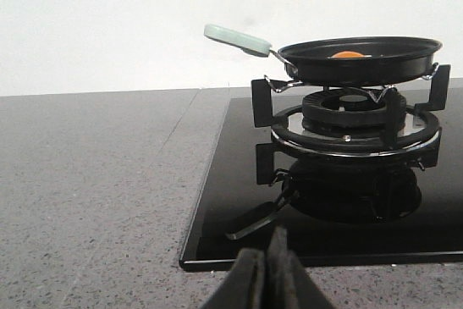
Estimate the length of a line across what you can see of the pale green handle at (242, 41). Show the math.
True span ≈ 6.2 cm
Opposite edges: (205, 29), (270, 51)
Apparent span = sqrt((270 - 205)^2 + (51 - 29)^2) = 69 px
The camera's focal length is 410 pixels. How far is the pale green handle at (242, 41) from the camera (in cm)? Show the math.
Distance from the camera = focal length * true span / apparent span = 410 * 6.2 / 69 = 36.8 cm
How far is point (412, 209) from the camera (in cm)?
29.9
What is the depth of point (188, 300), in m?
0.22
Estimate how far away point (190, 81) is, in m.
0.70
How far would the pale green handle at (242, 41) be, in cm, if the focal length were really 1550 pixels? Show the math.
Distance from the camera = focal length * true span / apparent span = 1550 * 6.2 / 69 = 139.3 cm
